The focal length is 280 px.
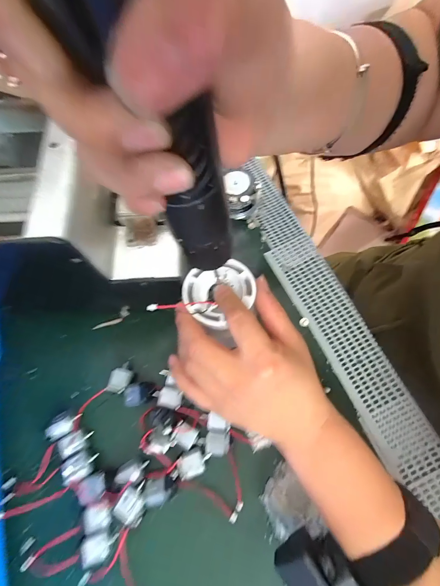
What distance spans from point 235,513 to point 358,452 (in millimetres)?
115

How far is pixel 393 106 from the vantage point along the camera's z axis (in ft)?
0.599

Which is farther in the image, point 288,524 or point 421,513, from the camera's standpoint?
point 288,524

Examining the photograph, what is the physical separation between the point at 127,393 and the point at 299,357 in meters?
0.159

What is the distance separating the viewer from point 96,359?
0.926ft

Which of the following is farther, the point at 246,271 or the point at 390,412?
the point at 390,412

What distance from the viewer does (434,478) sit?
0.230 m

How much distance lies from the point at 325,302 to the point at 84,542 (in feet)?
0.958

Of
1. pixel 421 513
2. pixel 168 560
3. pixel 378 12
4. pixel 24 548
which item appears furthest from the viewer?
pixel 378 12

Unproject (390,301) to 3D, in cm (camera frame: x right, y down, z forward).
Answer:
(19.7, 1.0, 31.9)

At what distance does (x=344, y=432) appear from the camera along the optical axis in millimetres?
196

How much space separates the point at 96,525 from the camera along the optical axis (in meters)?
0.220

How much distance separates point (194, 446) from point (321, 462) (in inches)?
4.18

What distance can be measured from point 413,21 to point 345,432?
0.925ft

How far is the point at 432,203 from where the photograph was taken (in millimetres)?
840

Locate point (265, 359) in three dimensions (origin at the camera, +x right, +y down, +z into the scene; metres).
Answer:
(0.028, 0.041, 0.172)

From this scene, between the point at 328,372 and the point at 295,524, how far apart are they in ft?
0.415

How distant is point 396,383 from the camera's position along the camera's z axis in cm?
25.5

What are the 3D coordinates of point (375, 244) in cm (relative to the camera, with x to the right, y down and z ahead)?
(53.8, -16.7, 95.5)

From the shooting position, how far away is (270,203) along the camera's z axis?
325mm

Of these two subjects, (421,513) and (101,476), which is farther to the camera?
(101,476)

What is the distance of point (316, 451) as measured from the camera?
18.9cm

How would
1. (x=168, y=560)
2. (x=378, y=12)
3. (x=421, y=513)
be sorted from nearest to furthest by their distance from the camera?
(x=421, y=513) → (x=168, y=560) → (x=378, y=12)
